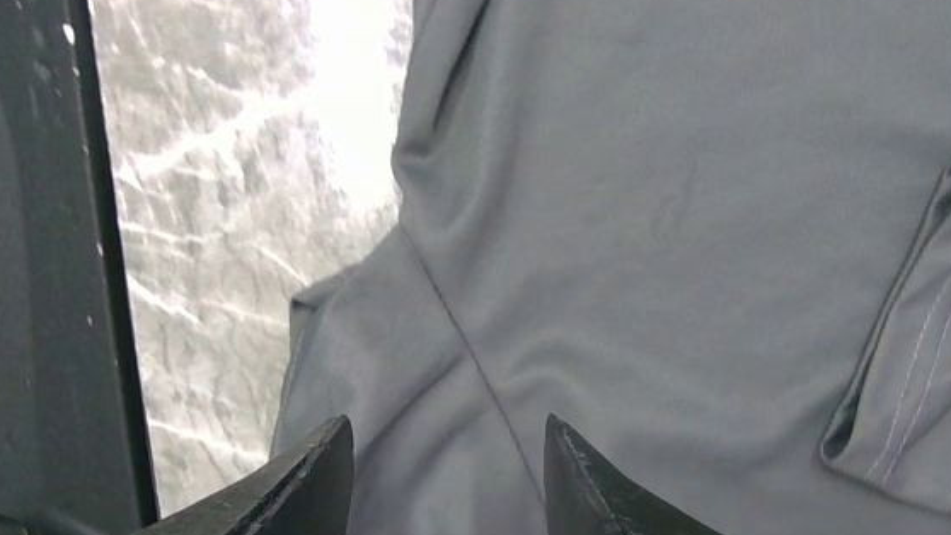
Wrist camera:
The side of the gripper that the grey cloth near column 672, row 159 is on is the right.
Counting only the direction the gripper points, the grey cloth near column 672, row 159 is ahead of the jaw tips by 0.11 m.
